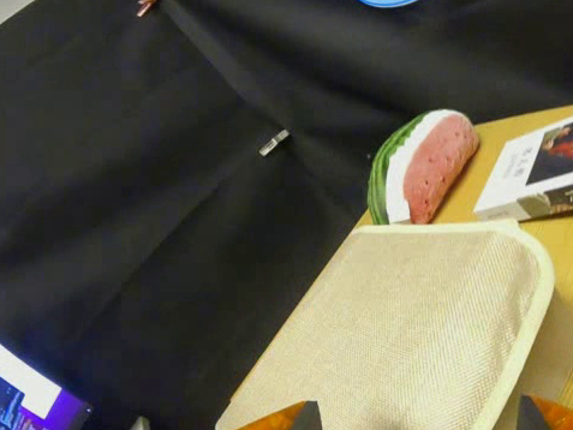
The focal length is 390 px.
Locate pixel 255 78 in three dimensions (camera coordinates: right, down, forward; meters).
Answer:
(-0.120, -0.462, 1.126)

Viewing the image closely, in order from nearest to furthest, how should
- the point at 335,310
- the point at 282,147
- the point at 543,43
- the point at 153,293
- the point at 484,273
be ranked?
the point at 484,273 → the point at 335,310 → the point at 543,43 → the point at 153,293 → the point at 282,147

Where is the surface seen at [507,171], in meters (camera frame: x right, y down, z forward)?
(0.292, -0.074, 0.468)

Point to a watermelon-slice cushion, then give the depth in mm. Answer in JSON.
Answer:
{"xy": [427, 162], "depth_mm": 581}

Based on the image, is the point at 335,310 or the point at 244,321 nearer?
the point at 335,310

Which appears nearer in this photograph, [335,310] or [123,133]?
[335,310]

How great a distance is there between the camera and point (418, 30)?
0.710m

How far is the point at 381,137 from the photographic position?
1.018 metres

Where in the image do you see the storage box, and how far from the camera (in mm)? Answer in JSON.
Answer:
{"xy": [410, 342], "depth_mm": 223}

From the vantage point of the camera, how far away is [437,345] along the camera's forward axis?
20.4cm

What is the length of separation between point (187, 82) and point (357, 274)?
3.487ft

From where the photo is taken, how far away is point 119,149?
3.586 ft

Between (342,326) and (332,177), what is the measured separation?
0.946 m

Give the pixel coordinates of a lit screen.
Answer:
(13, 408)

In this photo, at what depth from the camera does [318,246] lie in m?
1.215

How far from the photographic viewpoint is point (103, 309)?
1.031 metres

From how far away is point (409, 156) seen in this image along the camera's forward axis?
58.5 centimetres

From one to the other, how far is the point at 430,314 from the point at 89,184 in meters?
1.093

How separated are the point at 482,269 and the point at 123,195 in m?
1.068

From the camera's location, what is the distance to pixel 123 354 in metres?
1.026
